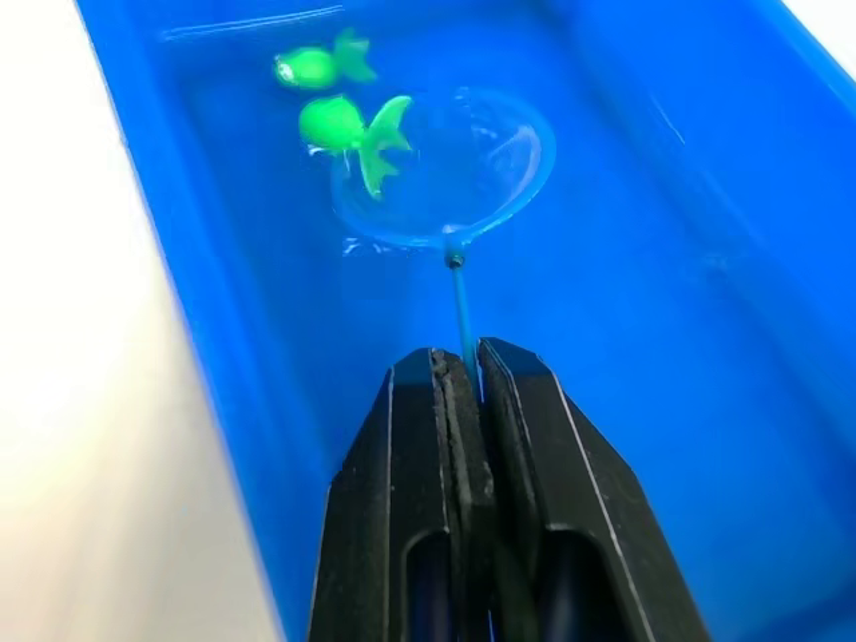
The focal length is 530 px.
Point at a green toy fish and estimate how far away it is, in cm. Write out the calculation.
Position in the image: (308, 67)
Edge pixels: (276, 74), (365, 54)
Span in the image = √((365 - 276)² + (74 - 54)²) = 91 px
Actual span ≈ 3.3 cm
Distance = focal length · actual span / span in the image = 530 · 3.3 / 91 = 19.2 cm
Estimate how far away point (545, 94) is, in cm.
20.7
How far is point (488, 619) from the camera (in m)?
0.062
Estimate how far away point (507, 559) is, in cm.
6.2
